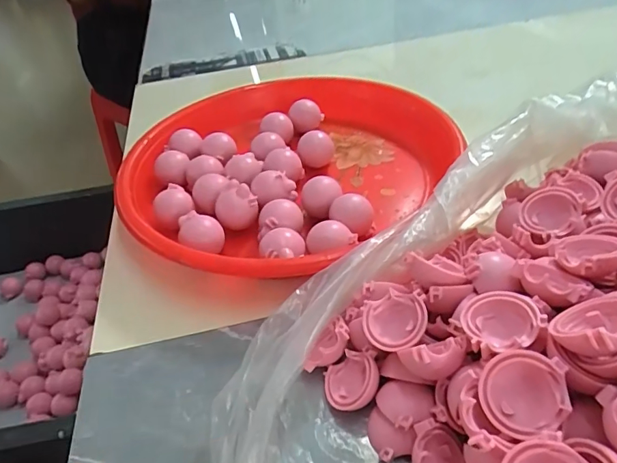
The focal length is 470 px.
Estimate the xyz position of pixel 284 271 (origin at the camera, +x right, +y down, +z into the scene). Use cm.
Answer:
(-1.3, 2.3, 26.9)

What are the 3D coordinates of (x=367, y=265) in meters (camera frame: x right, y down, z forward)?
(0.031, 0.018, 0.252)

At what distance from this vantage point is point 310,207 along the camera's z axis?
0.322 metres

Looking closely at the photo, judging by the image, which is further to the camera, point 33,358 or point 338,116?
point 33,358

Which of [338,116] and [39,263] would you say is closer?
[338,116]

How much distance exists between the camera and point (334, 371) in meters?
0.238

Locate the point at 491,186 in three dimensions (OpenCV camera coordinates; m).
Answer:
(0.108, -0.026, 0.280)

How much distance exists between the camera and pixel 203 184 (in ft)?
1.142

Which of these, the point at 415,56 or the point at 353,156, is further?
the point at 415,56

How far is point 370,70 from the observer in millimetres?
661

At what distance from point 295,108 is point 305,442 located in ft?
0.954

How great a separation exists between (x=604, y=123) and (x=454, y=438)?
0.753 ft

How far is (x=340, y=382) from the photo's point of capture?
234 mm

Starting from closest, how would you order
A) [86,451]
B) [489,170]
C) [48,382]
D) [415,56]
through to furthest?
[86,451] → [489,170] → [48,382] → [415,56]

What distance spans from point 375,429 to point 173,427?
0.098 meters

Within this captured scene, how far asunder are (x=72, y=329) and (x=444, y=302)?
20.96 inches

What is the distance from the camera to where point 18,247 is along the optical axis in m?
0.702

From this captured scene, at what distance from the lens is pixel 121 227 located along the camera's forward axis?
0.308m

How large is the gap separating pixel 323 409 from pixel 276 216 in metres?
0.128

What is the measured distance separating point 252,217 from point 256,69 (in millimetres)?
323

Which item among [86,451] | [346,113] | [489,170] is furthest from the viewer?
[346,113]

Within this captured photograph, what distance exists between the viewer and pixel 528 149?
29.8 centimetres

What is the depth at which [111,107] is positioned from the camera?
3.802ft
